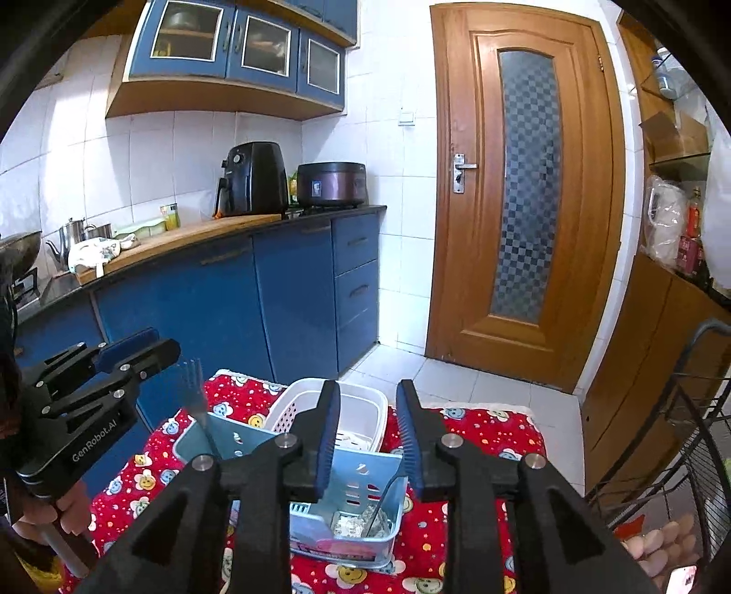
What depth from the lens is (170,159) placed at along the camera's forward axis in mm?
778

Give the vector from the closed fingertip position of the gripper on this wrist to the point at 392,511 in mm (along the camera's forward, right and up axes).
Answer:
(76, 22, -136)

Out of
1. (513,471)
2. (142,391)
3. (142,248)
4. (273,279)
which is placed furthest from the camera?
(273,279)

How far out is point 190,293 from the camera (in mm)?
585

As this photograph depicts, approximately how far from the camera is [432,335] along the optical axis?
1442 mm

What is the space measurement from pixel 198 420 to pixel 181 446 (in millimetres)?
33

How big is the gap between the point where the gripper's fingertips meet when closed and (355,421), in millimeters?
259

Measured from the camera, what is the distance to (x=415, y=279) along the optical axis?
1.401m

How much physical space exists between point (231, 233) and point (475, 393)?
3.977 feet

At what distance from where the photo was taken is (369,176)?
1289 mm

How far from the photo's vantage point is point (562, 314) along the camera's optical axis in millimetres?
1062

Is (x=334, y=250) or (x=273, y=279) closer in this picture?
(x=273, y=279)

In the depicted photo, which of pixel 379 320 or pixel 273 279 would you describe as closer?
pixel 273 279

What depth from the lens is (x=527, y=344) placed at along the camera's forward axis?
47.24 inches

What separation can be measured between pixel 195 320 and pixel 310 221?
0.513 meters

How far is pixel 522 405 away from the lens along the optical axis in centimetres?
114.7

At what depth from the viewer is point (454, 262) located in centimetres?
123.5

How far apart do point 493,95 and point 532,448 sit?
1.278 metres

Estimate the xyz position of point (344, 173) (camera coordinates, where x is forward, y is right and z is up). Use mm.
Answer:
(1067, -92, 606)

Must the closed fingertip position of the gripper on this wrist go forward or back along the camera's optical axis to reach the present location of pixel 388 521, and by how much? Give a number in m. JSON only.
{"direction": "forward", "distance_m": 0.091}

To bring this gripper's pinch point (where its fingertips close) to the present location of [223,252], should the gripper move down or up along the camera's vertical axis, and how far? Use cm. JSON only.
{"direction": "up", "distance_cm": 20.5}

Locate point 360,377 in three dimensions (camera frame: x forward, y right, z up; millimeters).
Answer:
(1395, -30, -303)

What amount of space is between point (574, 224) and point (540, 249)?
0.204 meters

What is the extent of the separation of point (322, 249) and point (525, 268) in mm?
873

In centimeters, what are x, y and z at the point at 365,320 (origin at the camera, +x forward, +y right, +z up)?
(145.8, -0.7, -1.8)

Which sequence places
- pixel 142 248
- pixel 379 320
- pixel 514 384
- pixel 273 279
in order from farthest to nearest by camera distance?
1. pixel 379 320
2. pixel 514 384
3. pixel 273 279
4. pixel 142 248

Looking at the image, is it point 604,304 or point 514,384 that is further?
point 514,384
